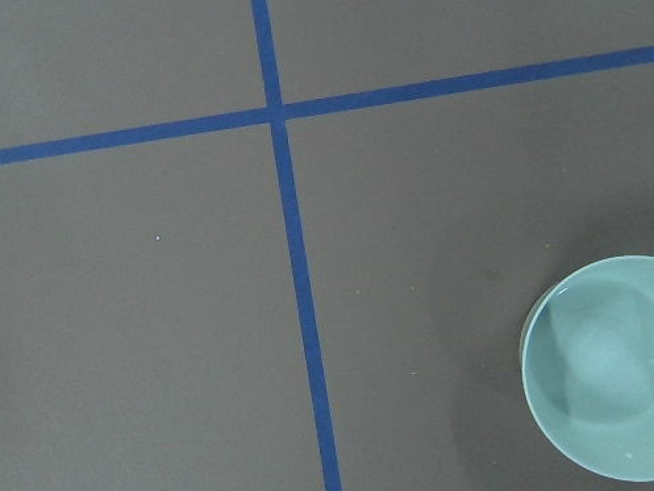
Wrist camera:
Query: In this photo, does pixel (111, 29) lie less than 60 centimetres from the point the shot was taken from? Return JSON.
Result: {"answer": true}
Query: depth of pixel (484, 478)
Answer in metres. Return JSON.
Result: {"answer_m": 0.389}
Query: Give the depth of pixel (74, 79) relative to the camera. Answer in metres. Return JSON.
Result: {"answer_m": 0.385}
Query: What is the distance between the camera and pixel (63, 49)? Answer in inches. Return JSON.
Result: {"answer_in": 15.1}
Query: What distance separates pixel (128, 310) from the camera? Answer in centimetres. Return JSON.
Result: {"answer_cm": 38.9}
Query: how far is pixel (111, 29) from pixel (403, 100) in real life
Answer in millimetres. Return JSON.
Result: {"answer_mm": 193}
